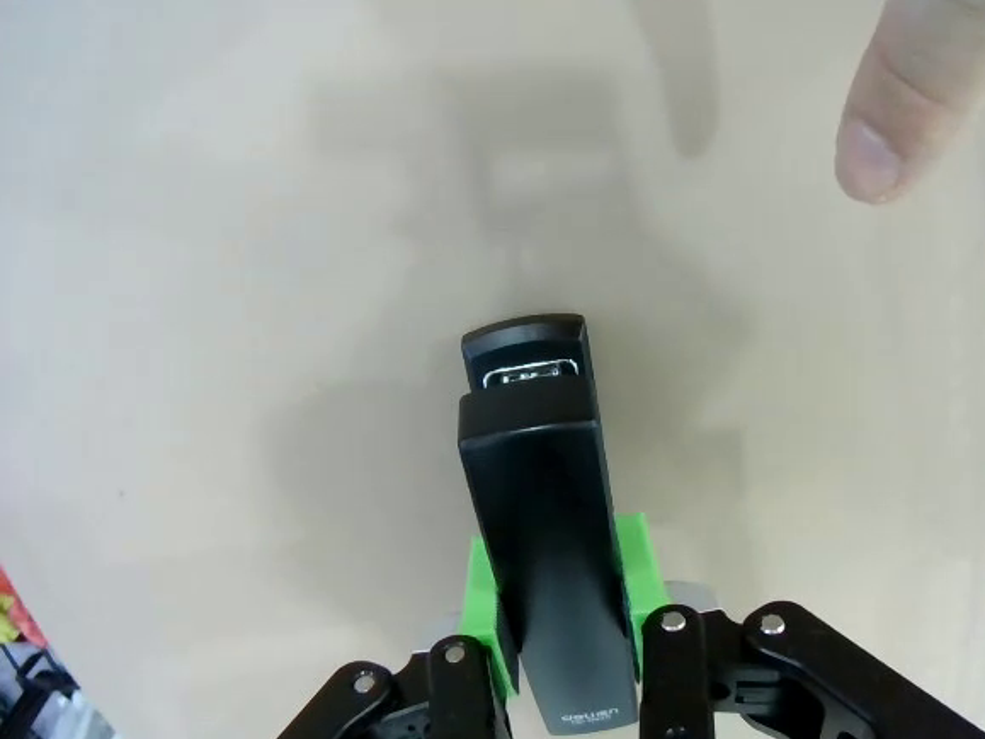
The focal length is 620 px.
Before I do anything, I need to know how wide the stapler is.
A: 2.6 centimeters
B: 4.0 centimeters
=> A
